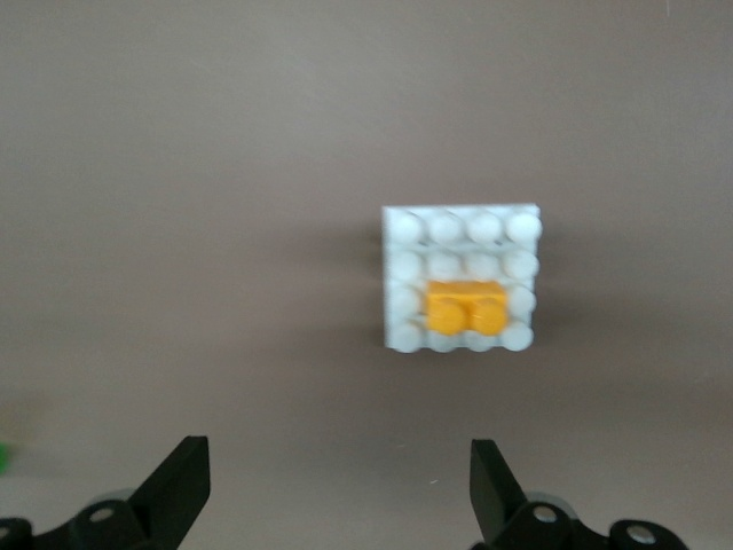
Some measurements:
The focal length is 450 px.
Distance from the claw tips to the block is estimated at 21.5 centimeters.
